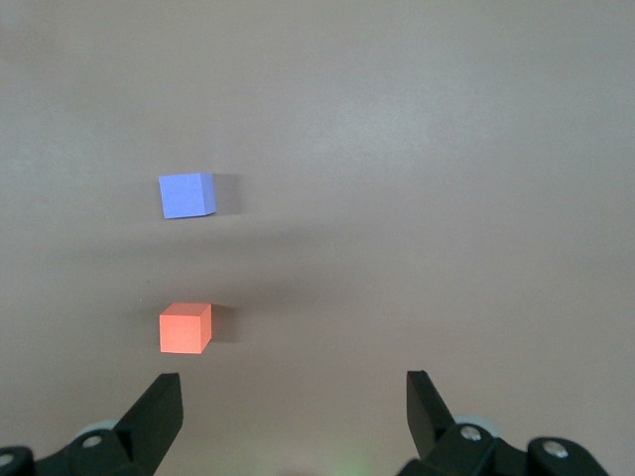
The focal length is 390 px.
How far should the jaws open to grab the blue block located at <186, 192>? Answer in inches. Format: JSON
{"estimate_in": 2.9}
Teleop here, how wide is the orange block located at <186, 321> so I can set the jaws? Answer in inches. Format: JSON
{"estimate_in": 3.1}
Please determine how far apart the blue block located at <186, 192> and the orange block located at <186, 321> are. Answer in inches. Format: JSON
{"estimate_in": 7.6}
